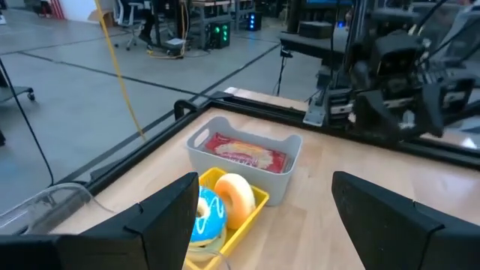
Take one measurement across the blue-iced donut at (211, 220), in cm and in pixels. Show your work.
Real span ≈ 6.9 cm
Edge pixels: (205, 245), (214, 194)
Span in pixels = √((214 - 205)² + (245 - 194)²) = 52 px
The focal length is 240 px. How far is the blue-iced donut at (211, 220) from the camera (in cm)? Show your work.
Depth = focal length · real span / span in pixels = 240 · 6.9 / 52 = 31.8 cm
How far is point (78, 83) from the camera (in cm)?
297.0
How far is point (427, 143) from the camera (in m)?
0.59
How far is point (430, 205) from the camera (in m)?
0.45
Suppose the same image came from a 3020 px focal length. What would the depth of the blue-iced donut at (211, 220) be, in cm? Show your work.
Depth = focal length · real span / span in pixels = 3020 · 6.9 / 52 = 400.7 cm
